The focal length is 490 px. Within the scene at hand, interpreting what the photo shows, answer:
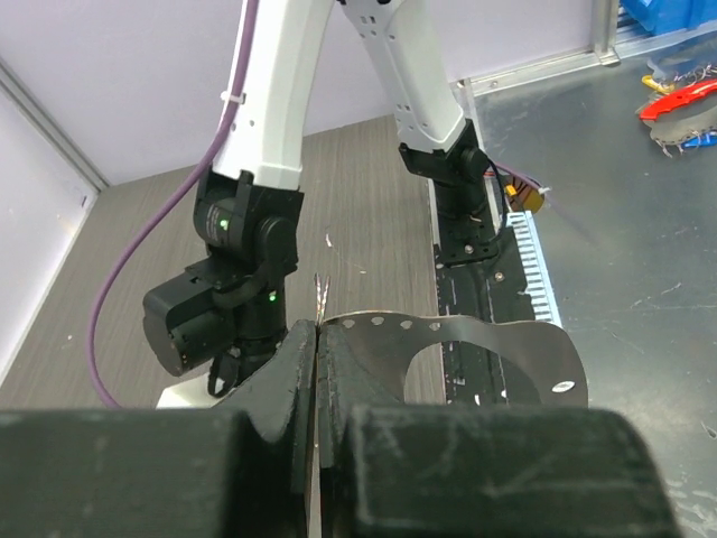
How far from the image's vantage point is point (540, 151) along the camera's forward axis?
0.708m

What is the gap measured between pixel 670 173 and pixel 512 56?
34.2 cm

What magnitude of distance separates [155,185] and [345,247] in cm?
50.3

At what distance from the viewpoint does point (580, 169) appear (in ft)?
2.186

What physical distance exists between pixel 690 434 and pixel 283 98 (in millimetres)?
445

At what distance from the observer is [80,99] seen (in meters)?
0.893

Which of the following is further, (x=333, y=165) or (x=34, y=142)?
(x=34, y=142)

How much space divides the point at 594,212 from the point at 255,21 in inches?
18.48

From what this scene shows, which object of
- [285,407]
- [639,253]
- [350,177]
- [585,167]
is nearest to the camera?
[285,407]

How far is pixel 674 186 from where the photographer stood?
60.6 centimetres

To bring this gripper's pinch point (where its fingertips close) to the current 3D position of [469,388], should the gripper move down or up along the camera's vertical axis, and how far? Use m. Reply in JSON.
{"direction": "down", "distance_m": 0.108}

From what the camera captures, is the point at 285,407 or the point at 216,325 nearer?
the point at 285,407

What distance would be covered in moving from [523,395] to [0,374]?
2.630 feet

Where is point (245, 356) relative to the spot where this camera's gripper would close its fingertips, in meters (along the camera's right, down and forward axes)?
(-0.084, 0.058, 0.266)

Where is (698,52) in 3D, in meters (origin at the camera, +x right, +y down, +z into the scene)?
(0.492, -0.315, 0.737)

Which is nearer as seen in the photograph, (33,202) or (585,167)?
(585,167)

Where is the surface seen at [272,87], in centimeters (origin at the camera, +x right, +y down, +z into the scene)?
(-6.1, -12.9, 34.1)

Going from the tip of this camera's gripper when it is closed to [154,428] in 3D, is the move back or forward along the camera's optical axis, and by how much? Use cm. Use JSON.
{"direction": "back", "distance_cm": 11.6}

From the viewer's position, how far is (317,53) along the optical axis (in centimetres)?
36.0

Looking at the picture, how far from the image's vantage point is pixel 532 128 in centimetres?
74.3

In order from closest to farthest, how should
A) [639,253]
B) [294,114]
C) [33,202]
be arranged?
[294,114] < [639,253] < [33,202]

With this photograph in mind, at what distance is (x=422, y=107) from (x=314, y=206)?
32.1 cm

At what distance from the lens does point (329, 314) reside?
0.636 metres

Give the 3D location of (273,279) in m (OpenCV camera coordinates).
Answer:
(-0.067, 0.008, 0.380)

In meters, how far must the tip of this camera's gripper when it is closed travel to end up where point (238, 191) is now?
0.235

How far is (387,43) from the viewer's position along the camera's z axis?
17.34 inches

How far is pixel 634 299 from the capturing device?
1.741 ft
